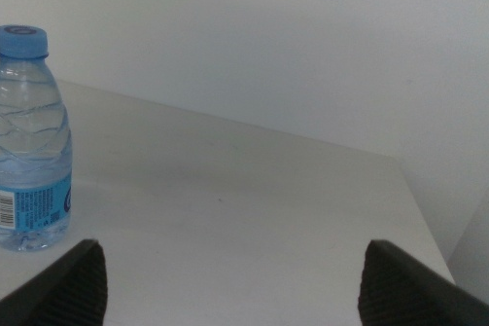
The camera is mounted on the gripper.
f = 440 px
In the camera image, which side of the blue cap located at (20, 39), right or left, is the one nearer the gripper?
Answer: Right.
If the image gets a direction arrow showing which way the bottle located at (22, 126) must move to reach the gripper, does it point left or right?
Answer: Right.
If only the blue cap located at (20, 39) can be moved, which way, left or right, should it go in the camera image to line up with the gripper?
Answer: Right.
